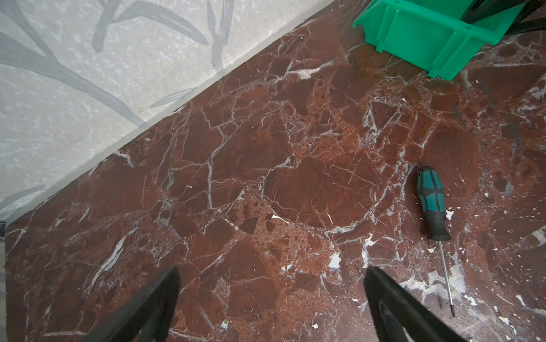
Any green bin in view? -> Yes
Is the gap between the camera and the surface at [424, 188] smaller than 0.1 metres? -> No
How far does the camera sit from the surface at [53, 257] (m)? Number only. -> 0.35
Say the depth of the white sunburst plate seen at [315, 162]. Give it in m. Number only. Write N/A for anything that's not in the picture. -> N/A
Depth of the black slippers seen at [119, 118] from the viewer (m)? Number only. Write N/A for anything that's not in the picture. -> N/A
